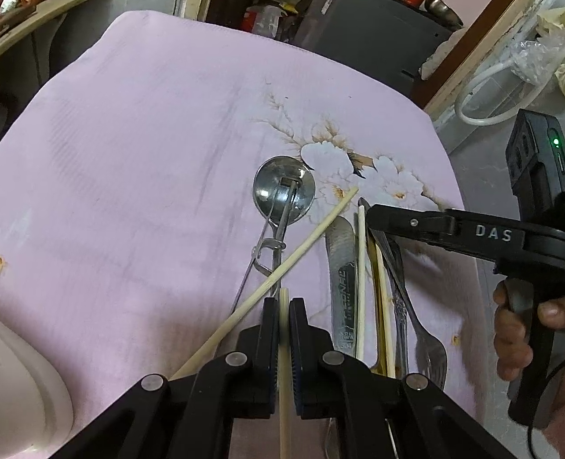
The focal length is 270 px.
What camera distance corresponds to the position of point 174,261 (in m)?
0.142

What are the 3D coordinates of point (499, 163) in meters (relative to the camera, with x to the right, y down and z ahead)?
(0.562, -0.177, 0.520)

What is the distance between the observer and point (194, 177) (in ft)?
0.565

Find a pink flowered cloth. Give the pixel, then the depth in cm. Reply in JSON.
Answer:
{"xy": [133, 177], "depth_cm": 15.6}

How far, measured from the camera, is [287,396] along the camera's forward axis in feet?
0.380

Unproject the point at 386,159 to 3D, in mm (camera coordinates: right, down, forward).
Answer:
(108, -73, 261)

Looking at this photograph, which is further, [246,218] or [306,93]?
[306,93]

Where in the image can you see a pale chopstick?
(283, 392)

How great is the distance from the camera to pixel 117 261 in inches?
5.10

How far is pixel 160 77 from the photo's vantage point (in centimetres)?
20.5

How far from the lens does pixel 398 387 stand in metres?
0.064

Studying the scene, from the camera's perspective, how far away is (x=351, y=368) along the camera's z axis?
0.071 meters

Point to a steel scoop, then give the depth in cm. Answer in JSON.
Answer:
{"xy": [285, 194], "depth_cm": 17.7}

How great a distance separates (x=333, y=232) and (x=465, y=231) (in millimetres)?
92

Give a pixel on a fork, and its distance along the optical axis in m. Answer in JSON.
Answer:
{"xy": [423, 335], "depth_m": 0.168}

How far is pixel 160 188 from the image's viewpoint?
16.0cm

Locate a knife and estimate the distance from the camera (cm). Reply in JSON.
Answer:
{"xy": [342, 278], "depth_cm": 17.1}

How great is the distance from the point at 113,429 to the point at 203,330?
86 millimetres

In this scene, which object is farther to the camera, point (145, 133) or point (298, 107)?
point (298, 107)

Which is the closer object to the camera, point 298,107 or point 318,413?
point 318,413

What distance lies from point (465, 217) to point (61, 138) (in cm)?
27.3

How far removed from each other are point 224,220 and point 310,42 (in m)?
1.040
